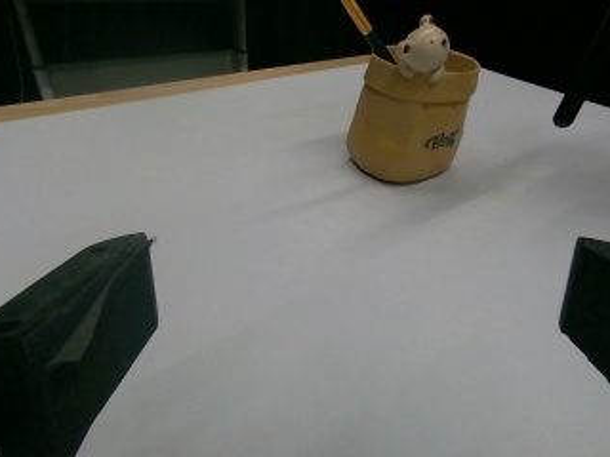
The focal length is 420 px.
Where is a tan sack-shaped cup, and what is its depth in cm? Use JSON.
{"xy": [405, 136], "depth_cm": 27.1}
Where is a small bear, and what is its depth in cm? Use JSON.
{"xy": [424, 48], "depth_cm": 23.4}
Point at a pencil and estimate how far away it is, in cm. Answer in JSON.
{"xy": [359, 19], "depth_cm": 26.3}
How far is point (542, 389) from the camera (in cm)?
16.8
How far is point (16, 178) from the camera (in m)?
0.263
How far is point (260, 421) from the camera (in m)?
0.148
